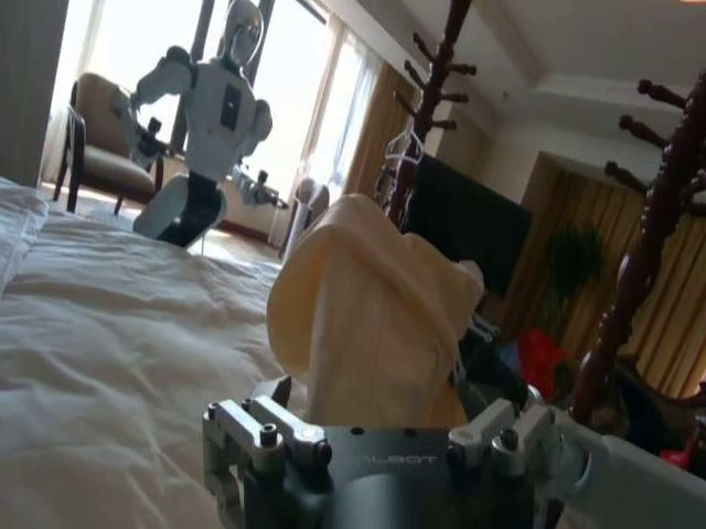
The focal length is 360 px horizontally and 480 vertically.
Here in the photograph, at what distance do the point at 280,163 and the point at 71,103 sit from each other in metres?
2.156

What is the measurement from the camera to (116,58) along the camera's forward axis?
3098mm

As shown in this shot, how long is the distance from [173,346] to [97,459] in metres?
0.333

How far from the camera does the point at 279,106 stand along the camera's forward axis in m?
4.302

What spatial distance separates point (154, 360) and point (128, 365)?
0.191 feet

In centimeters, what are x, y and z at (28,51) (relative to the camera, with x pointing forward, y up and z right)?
(235.2, 107.5, -217.6)

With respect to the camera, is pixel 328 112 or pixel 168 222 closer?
pixel 168 222

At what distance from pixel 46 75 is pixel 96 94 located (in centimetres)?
53.5

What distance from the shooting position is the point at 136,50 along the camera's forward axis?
10.429ft

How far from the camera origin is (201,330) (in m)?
1.002

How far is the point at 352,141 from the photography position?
4.305 meters

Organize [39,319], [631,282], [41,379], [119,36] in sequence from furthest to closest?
[119,36] → [631,282] → [39,319] → [41,379]

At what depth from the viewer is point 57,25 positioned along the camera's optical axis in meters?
2.420

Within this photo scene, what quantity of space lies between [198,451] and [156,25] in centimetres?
355.8

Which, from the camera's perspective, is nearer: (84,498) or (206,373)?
(84,498)

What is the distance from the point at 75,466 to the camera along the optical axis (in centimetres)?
52.1

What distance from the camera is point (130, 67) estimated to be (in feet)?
10.425

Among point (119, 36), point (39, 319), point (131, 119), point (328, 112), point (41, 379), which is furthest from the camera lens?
point (328, 112)

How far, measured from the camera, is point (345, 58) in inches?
170.24

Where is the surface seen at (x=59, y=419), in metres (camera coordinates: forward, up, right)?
(0.565, -0.180, -0.476)

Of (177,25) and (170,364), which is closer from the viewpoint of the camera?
(170,364)

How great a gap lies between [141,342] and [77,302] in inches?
7.14

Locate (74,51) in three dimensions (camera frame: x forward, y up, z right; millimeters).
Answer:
(2731, 1254, -2181)
